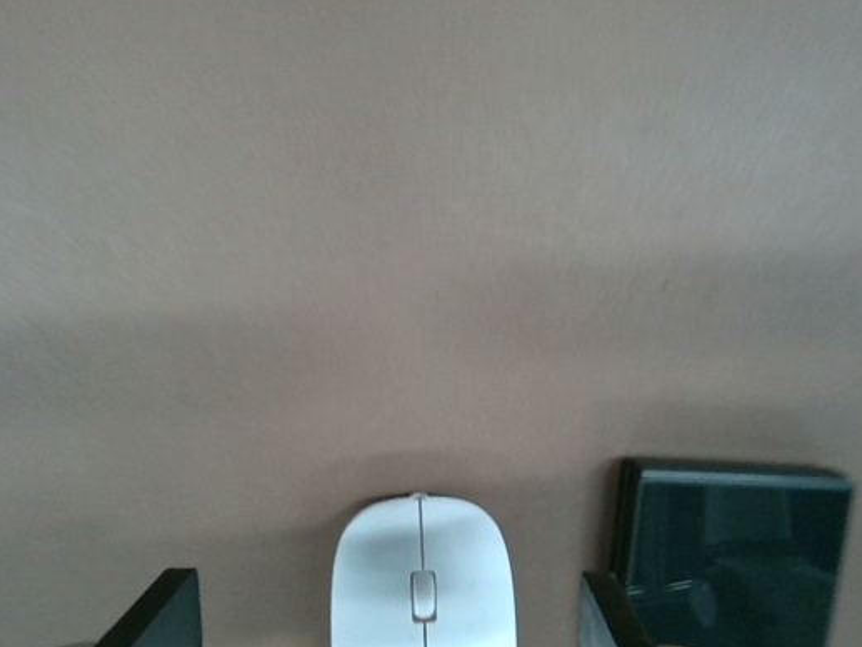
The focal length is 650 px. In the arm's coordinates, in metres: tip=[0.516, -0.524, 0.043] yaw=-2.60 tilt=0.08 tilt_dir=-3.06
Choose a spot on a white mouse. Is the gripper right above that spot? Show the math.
White mouse: at (425, 634)
Going straight down, the gripper lands at: (389, 559)
Error right in the picture ≈ 0.010 m
Error up in the picture ≈ -0.021 m
Picture right, in the arm's axes = (cos(yaw), sin(yaw)) = (cos(-2.60), sin(-2.60)) = (-0.857, -0.516)
Picture up, in the arm's axes = (-sin(yaw), cos(yaw)) = (0.516, -0.857)
Move = error right × picture right + error up × picture up = 0.010 × (-0.857, -0.516) + (-0.021) × (0.516, -0.857) = (-0.019, 0.013) m
New position = tip + move = (0.516, -0.524) + (-0.019, 0.013) = (0.497, -0.511) m
Length of the move = √((-0.019)² + 0.013²) = 0.023 m
Lined up (within 0.02 m)? 0.023 ≥ 0.02, so no
